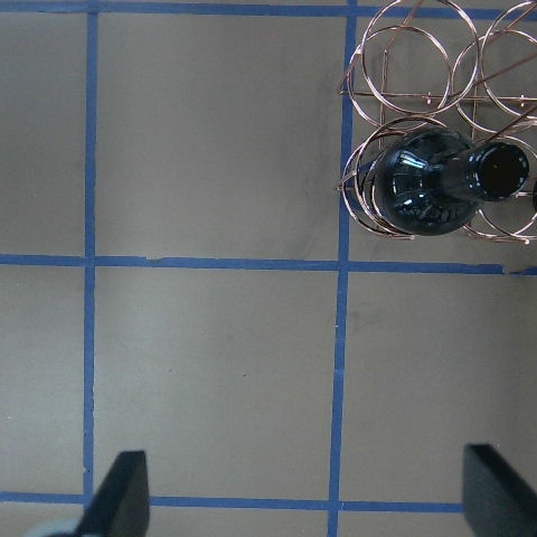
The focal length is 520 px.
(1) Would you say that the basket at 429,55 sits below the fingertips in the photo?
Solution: no
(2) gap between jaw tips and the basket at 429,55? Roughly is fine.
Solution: 0.44 m
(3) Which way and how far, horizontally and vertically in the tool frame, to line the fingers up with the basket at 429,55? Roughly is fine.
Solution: 0.14 m right and 0.23 m up
